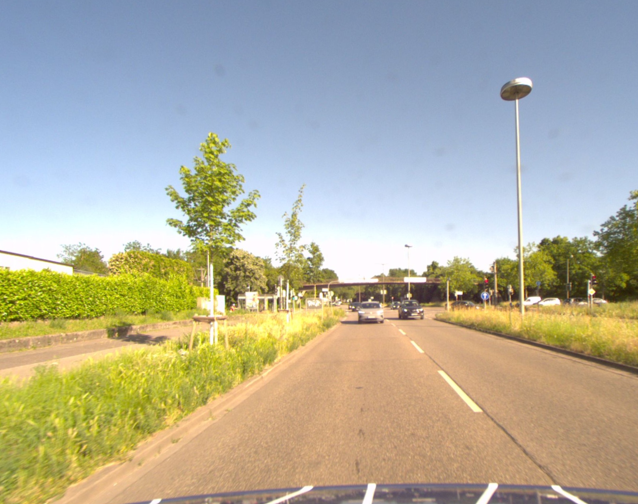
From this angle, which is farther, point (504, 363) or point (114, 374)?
point (504, 363)

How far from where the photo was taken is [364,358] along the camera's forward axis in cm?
1029

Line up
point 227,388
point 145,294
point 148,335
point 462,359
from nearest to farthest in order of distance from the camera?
point 227,388
point 462,359
point 148,335
point 145,294

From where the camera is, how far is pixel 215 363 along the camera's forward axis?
7213 millimetres

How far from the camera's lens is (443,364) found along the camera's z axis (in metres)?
8.14

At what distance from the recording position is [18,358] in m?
10.2

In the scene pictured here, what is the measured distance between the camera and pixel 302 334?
13794 mm

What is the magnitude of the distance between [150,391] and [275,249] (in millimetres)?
13113

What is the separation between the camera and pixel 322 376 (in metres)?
7.99

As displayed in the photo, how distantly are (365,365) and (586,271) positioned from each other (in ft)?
247

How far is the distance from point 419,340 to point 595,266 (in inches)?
2796

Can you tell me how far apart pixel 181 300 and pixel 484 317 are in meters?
18.4

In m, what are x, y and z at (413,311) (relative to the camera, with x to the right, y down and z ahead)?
(8.16, 5.02, 29.27)

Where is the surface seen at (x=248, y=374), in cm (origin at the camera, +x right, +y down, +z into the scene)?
(-135, 243, 710)

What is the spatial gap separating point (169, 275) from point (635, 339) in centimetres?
2570

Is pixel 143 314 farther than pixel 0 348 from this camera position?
Yes

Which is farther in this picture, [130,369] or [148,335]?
[148,335]

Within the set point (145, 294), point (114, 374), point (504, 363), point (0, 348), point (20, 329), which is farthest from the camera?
point (145, 294)

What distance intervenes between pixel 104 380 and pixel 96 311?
11.6 m

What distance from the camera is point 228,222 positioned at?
994 cm

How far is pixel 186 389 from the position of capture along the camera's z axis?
19.4 feet

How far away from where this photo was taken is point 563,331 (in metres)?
10.3

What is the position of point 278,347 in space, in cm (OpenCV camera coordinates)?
(-106, 269, 1008)
